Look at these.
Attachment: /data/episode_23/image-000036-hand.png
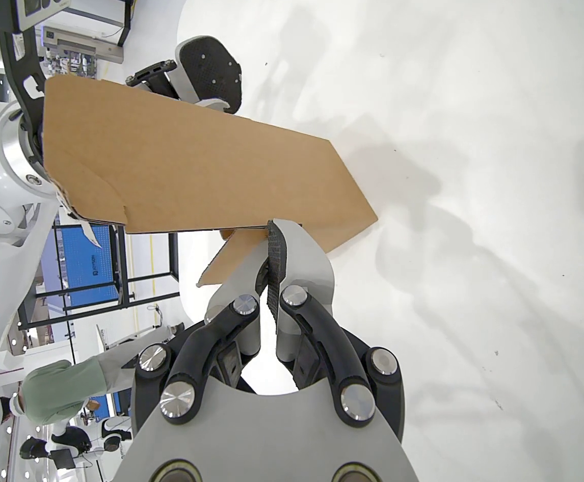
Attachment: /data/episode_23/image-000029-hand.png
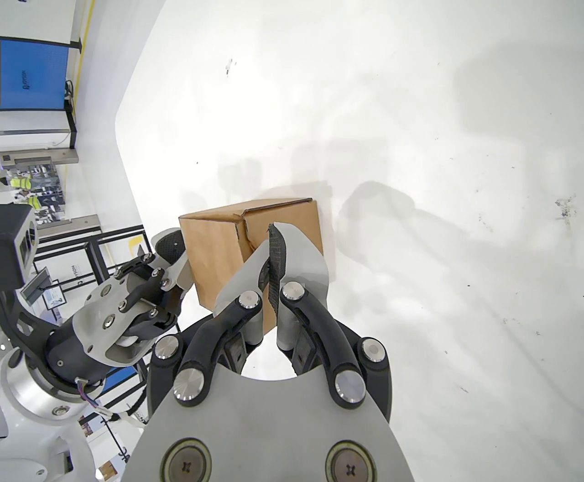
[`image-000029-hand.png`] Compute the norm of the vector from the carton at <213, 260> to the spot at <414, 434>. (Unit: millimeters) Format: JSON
{"answer_mm": 229}
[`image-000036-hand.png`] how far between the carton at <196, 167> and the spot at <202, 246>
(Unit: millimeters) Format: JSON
{"answer_mm": 327}
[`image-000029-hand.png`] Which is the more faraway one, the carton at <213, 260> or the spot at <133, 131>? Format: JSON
{"answer": "spot at <133, 131>"}
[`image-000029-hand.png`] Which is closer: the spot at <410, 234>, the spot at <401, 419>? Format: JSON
{"answer": "spot at <410, 234>"}
